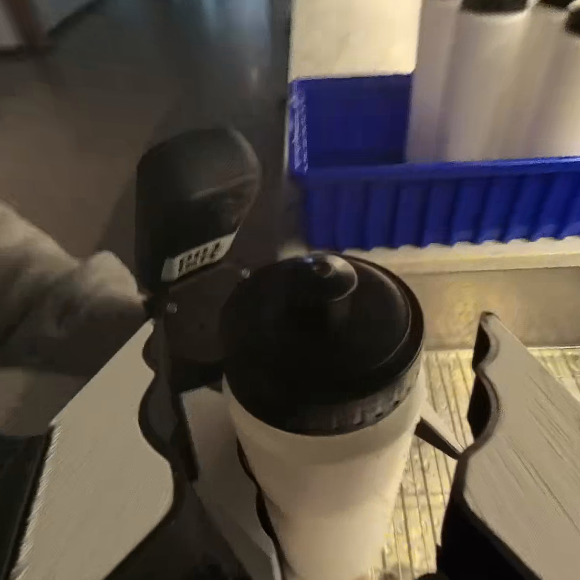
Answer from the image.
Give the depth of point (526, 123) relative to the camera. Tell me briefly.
I'd say 45.7 centimetres.
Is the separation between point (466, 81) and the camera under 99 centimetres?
yep
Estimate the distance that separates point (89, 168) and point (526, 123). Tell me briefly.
Close to 268.8 centimetres.
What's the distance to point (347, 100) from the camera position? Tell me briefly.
It's roughly 63.7 centimetres from the lens.
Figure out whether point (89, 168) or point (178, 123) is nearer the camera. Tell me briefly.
Should be point (89, 168).
